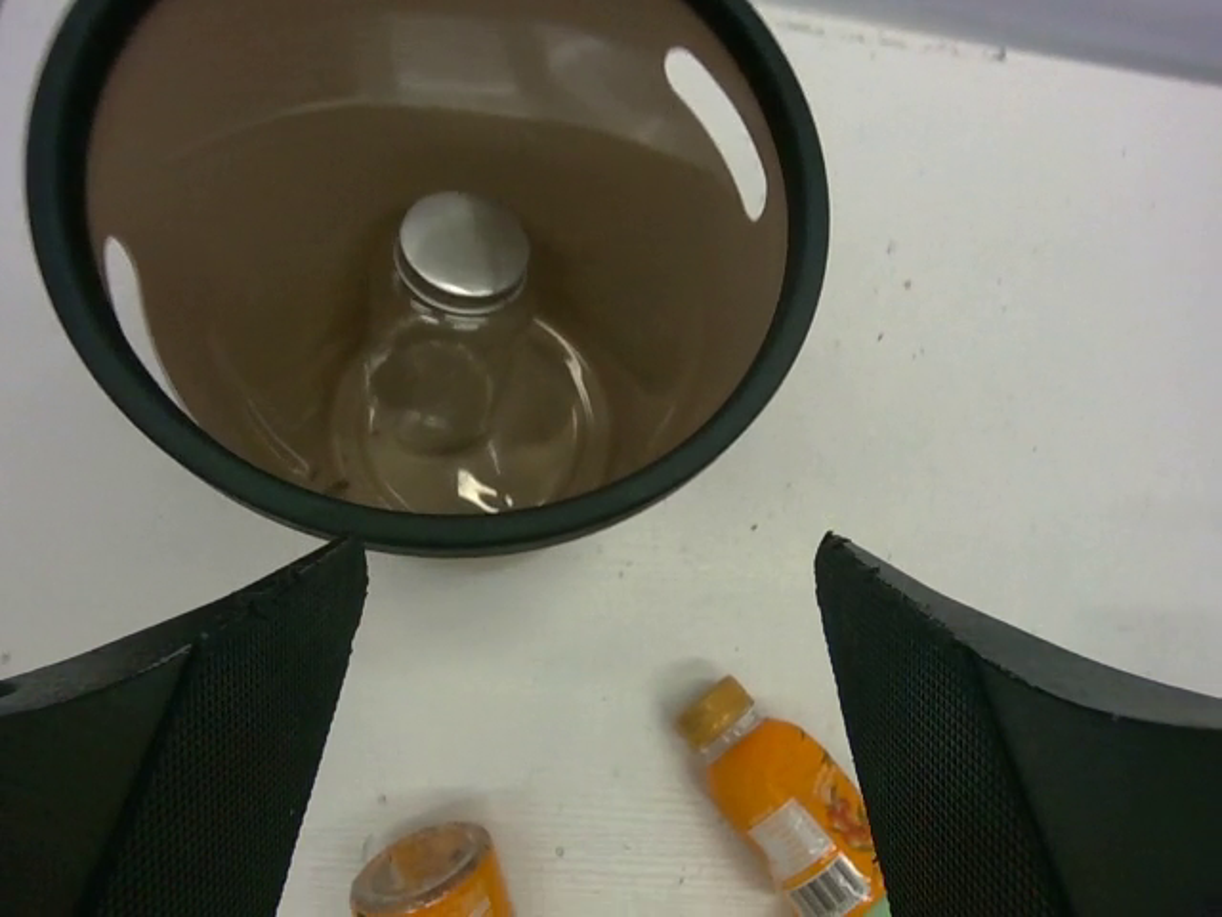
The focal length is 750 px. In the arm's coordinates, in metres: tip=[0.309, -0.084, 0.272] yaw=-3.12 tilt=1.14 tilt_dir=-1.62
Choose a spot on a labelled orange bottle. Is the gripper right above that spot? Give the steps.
Labelled orange bottle: pixel (778, 788)
Going straight down, the gripper lands at: (522, 650)
Gap right in the image ≈ 0.118 m
Gap up in the image ≈ -0.065 m
Image right, in the arm's axes = (cos(yaw), sin(yaw)) = (cos(-3.12), sin(-3.12)) = (-1.000, -0.022)
Image up, in the arm's axes = (-sin(yaw), cos(yaw)) = (0.022, -1.000)
Move = gap right × image right + gap up × image up = 0.118 × (-1.000, -0.022) + (-0.065) × (0.022, -1.000) = (-0.119, 0.062) m
Goal = tip + move = (0.309, -0.084) + (-0.119, 0.062) = (0.190, -0.022) m
Length of the move = √((-0.119)² + 0.062²) = 0.134 m
Lined up (within 0.02 m)? 0.134 ≥ 0.02, so no
